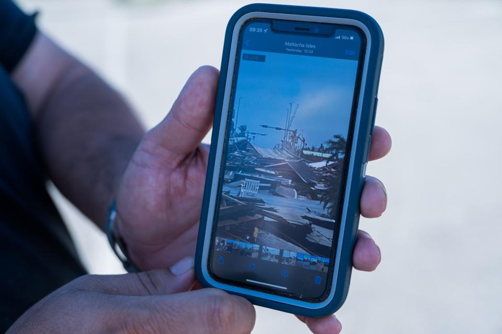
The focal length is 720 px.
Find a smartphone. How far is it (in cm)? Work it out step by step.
Position in the image: (289, 154)
Endpoints: (271, 307), (308, 8)
Size in the image = √((308 − 271)² + (307 − 8)²) = 301 px
Actual size ≈ 15.4 cm
Distance = focal length × actual size / size in the image = 720 × 15.4 / 301 = 36.8 cm
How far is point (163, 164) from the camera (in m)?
0.399
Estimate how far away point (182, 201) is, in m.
0.406
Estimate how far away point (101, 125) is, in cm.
49.6
